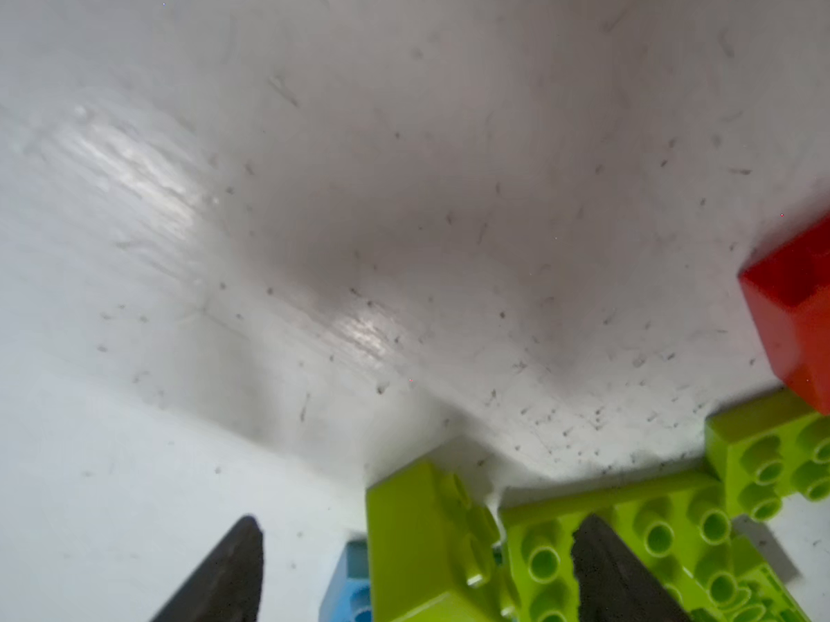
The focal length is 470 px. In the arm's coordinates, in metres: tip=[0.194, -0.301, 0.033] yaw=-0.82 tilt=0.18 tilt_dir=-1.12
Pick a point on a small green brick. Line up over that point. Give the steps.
Small green brick: pixel (436, 576)
Where the gripper would land: (393, 438)
Error right in the picture: about 0.005 m
Error up in the picture: about -0.008 m
Picture right, in the arm's axes = (cos(yaw), sin(yaw)) = (cos(-0.82), sin(-0.82)) = (0.682, -0.731)
Picture up, in the arm's axes = (-sin(yaw), cos(yaw)) = (0.731, 0.682)
Move = error right * picture right + error up * picture up = 0.005 * (0.682, -0.731) + (-0.008) * (0.731, 0.682) = (-0.002, -0.009) m
Goal = tip + move = (0.194, -0.301) + (-0.002, -0.009) = (0.192, -0.310) m
Distance to move = sqrt((-0.002)^2 + (-0.009)^2) = 0.009 m
Lined up to begin with (within 0.02 m)? 0.009 < 0.02, so yes
